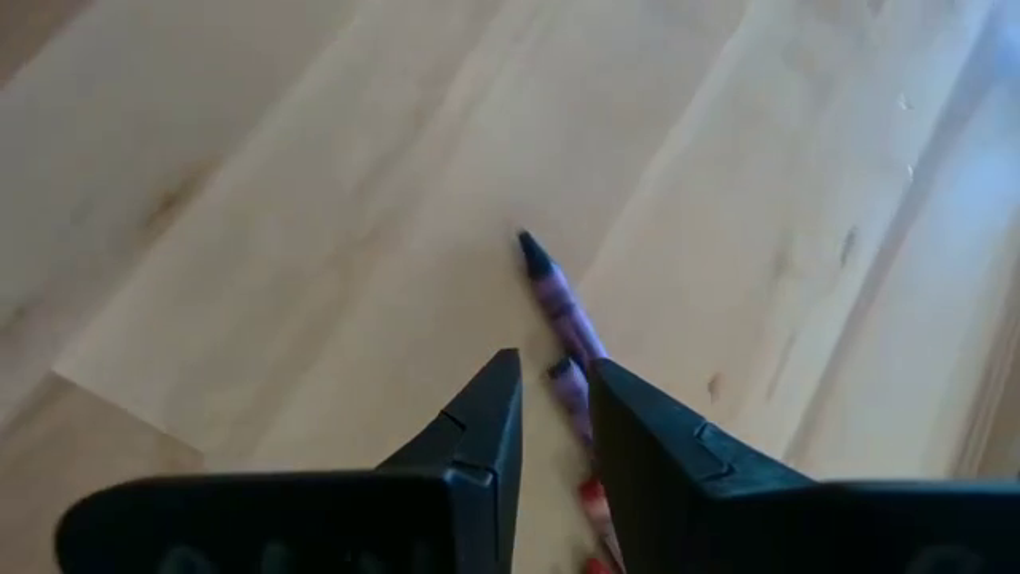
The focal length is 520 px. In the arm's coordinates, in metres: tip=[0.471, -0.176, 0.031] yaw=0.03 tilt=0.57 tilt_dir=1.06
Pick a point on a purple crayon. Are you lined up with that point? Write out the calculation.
Purple crayon: at (558, 302)
Going straight down, the gripper lands at: (520, 370)
Offset right in the image ≈ 0.010 m
Offset up in the image ≈ 0.019 m
Image right, in the arm's axes = (cos(yaw), sin(yaw)) = (cos(0.03), sin(0.03)) = (1.000, 0.030)
Image up, in the arm's axes = (-sin(yaw), cos(yaw)) = (-0.030, 1.000)
Move = offset right × image right + offset up × image up = 0.010 × (1.000, 0.030) + 0.019 × (-0.030, 1.000) = (0.009, 0.019) m
New position = tip + move = (0.471, -0.176) + (0.009, 0.019) = (0.480, -0.157) m
Distance to move = √(0.009² + 0.019²) = 0.021 m
Lined up (within 0.02 m)? 0.021 ≥ 0.02, so no
